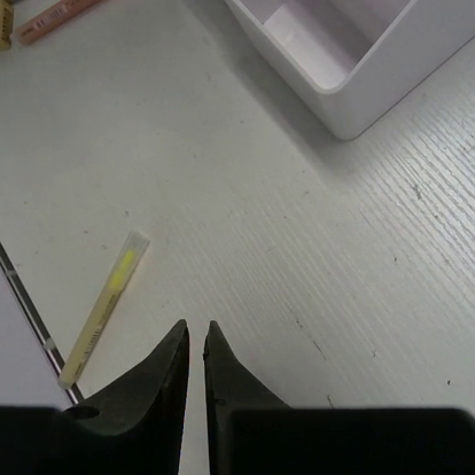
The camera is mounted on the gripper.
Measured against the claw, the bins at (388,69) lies right.
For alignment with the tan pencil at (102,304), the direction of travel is left.
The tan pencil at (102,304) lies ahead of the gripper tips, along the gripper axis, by 95mm.
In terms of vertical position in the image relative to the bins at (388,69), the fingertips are further down.
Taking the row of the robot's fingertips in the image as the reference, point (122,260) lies above it.
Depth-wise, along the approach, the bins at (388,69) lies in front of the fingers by 111mm.
